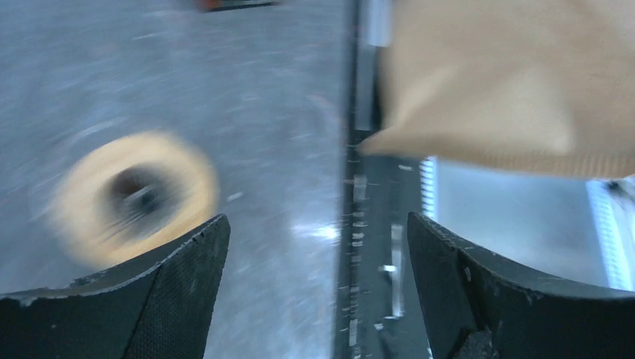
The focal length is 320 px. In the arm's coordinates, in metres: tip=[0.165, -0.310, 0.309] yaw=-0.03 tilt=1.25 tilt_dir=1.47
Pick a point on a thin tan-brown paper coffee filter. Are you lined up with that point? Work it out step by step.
Thin tan-brown paper coffee filter: pixel (508, 71)
Where the gripper would land if lowered vertically: (272, 274)
Offset right in the image ~ 0.056 m
Offset up in the image ~ 0.042 m
Image right, in the arm's axes = (cos(yaw), sin(yaw)) = (cos(-0.03), sin(-0.03)) = (1.000, -0.030)
Image up, in the arm's axes = (-sin(yaw), cos(yaw)) = (0.030, 1.000)
Move = offset right * image right + offset up * image up = 0.056 * (1.000, -0.030) + 0.042 * (0.030, 1.000) = (0.057, 0.040) m
Target = tip + move = (0.165, -0.310) + (0.057, 0.040) = (0.222, -0.270) m
Length of the move = sqrt(0.057**2 + 0.040**2) = 0.070 m
Lined up (within 0.02 m)? 0.070 >= 0.02, so no
